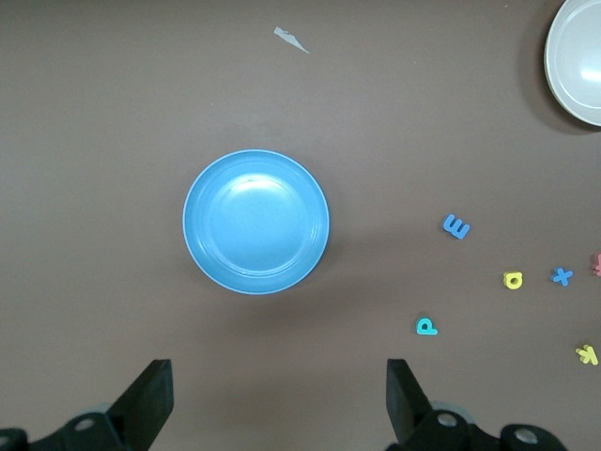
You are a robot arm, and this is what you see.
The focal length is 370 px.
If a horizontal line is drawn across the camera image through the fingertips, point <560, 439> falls below it.
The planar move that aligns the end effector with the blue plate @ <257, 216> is 5 cm to the left and 5 cm up.
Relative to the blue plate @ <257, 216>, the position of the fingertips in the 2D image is lower.
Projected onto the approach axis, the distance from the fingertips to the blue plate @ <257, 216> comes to 35 cm.
